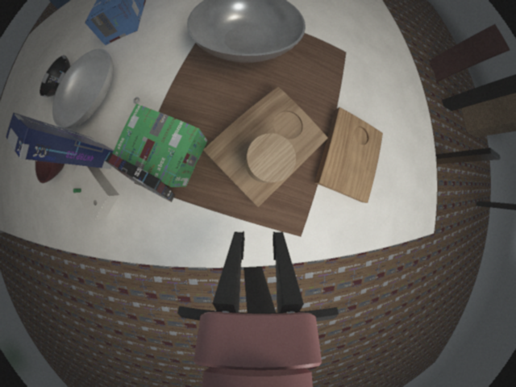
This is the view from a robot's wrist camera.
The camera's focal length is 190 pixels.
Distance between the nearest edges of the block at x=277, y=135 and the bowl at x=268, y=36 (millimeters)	41
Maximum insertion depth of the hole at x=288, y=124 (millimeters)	4
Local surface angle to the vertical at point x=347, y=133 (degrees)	90
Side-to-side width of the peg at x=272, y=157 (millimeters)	48
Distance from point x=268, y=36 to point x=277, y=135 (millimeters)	207
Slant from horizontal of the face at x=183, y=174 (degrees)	90
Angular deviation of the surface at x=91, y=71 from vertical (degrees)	62
